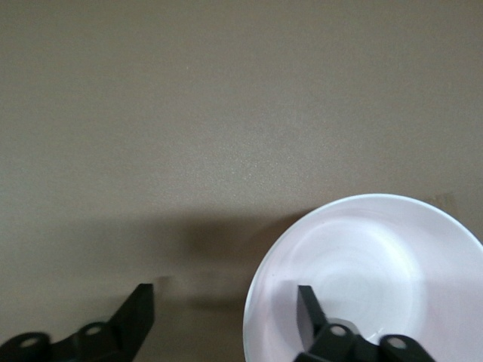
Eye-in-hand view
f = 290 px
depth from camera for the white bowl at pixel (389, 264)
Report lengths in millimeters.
165
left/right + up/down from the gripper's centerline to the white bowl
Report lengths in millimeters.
right: 93, up: 17
